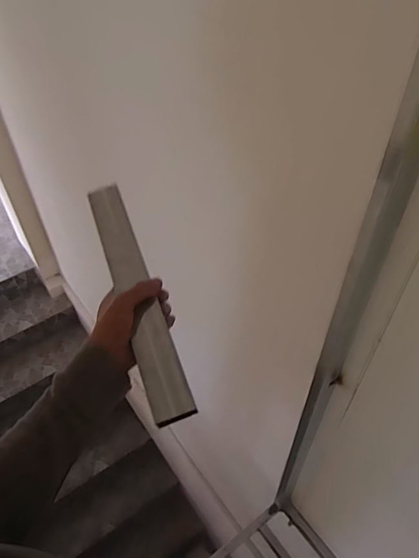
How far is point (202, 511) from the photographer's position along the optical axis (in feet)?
7.359

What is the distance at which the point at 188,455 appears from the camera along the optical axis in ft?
7.252

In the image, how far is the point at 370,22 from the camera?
73.0 centimetres

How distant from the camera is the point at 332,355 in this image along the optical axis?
30.13 inches

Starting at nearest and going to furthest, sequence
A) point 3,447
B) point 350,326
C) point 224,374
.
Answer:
point 3,447 → point 350,326 → point 224,374

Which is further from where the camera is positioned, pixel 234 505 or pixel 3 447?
pixel 234 505

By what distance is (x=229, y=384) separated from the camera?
2022mm

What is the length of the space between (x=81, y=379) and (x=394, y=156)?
443 millimetres

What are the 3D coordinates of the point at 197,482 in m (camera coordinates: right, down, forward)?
(-0.061, 1.046, 2.226)

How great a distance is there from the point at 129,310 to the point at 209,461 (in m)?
1.829

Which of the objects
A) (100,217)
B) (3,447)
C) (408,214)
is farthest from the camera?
(100,217)

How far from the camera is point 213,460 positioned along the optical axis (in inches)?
83.91

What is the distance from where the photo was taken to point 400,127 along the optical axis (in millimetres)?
463

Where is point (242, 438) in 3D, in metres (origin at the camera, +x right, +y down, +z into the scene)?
(0.153, 0.750, 2.033)

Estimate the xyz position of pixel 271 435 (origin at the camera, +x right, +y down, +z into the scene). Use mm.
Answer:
(284, 716, 1973)

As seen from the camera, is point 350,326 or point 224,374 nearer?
point 350,326

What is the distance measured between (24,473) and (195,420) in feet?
5.624

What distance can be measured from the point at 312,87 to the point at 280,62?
75 mm

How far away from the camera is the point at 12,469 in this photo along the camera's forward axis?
0.467 metres

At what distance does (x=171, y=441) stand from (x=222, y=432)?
329 mm

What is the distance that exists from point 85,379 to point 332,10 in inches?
27.65

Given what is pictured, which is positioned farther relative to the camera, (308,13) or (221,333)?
(221,333)

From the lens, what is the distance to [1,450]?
461mm
